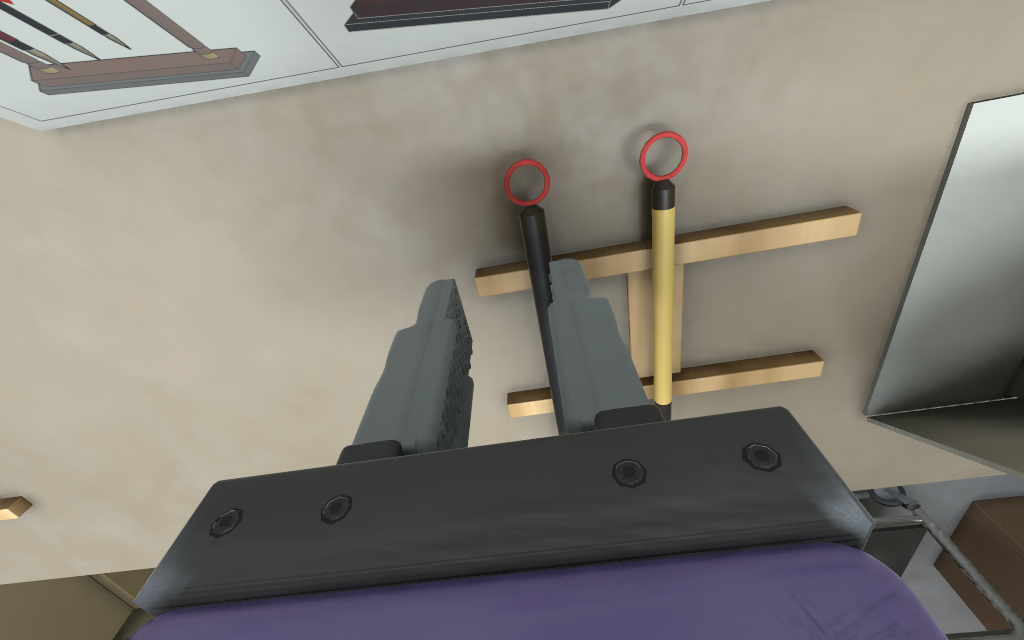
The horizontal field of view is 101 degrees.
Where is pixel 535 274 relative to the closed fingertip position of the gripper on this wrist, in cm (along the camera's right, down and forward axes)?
(1.3, -1.6, 5.2)

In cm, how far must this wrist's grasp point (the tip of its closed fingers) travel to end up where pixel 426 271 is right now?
9.1

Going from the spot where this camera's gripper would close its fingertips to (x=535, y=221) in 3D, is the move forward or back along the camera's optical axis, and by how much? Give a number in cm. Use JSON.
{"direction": "forward", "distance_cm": 3.7}

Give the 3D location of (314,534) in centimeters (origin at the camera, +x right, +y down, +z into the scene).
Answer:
(-2.8, 3.0, 6.0)

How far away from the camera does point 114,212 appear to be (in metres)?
0.213

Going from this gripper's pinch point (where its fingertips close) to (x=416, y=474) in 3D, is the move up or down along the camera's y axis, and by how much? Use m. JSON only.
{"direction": "down", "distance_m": 0.030}

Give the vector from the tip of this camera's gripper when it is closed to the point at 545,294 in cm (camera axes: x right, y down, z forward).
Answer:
(1.8, -0.7, 5.7)

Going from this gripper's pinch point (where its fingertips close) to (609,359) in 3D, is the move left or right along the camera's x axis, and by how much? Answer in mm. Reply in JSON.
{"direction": "right", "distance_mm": 23}

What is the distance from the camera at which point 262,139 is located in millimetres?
195

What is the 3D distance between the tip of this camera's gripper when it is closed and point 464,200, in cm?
8.1

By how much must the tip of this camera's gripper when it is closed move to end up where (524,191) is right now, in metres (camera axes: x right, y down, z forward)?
(0.007, -0.057, 0.054)

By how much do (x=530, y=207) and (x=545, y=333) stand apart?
67 mm

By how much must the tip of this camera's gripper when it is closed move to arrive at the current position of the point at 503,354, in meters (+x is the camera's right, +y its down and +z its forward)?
(-0.004, 0.027, 0.106)

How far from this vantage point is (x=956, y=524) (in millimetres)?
1662

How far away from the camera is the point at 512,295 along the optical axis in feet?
0.781

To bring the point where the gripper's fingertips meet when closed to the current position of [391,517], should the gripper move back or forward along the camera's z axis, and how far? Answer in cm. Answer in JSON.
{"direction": "back", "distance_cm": 9.3}

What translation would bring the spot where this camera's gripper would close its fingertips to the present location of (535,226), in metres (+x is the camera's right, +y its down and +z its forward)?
(0.012, -0.036, 0.039)

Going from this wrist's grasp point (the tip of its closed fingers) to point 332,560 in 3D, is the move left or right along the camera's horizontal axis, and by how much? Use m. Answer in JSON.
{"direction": "left", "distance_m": 0.023}
